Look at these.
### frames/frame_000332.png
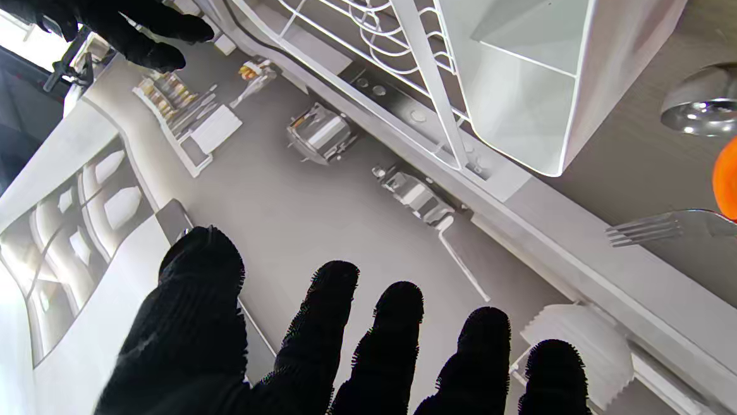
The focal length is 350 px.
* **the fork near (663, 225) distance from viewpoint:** 8 inches
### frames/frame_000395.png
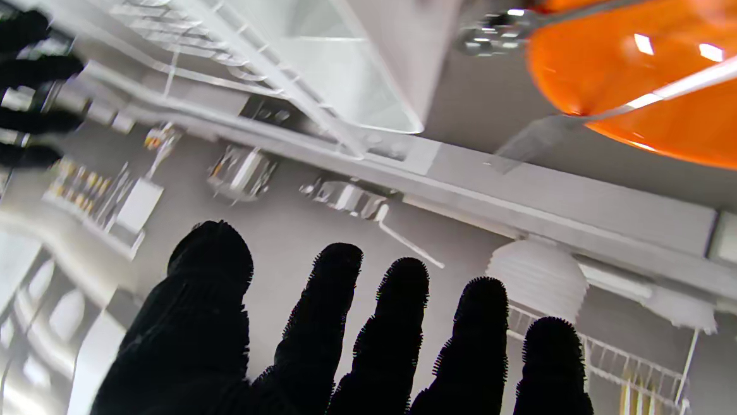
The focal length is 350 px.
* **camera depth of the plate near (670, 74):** 7 inches
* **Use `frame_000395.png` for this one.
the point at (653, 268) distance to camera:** 15 inches
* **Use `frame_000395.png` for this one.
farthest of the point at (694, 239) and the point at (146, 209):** the point at (146, 209)
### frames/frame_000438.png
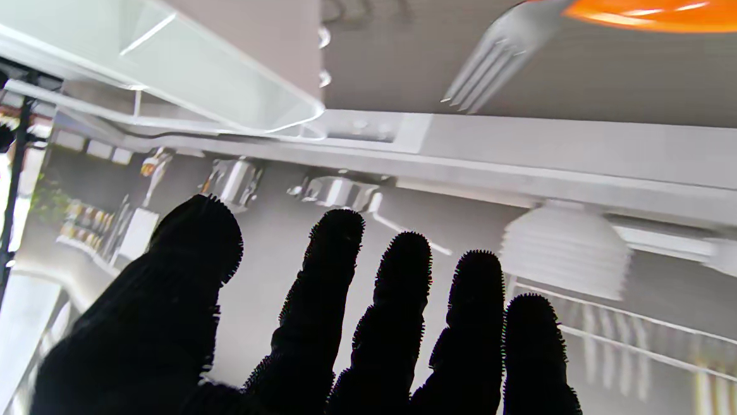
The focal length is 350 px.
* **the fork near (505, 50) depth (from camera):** 6 inches
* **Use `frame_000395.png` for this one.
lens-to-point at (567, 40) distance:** 6 inches
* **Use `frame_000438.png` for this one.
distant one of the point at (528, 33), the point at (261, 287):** the point at (261, 287)
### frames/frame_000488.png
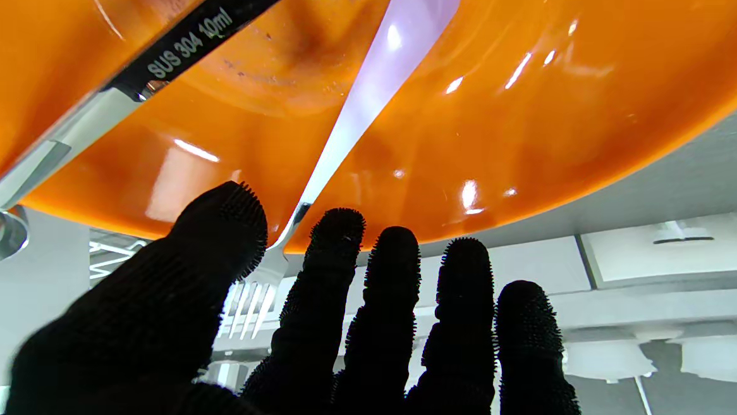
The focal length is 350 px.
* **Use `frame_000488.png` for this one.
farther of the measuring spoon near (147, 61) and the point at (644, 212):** the point at (644, 212)
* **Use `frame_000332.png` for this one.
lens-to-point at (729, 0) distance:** 6 inches
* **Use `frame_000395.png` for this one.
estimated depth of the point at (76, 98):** 34 inches
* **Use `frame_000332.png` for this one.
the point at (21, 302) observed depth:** 29 inches
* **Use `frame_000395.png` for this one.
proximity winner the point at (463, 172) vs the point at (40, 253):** the point at (463, 172)
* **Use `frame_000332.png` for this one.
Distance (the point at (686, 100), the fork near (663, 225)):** 5 inches
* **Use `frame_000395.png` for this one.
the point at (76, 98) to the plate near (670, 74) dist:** 46 inches
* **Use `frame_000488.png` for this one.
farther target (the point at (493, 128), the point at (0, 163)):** the point at (493, 128)
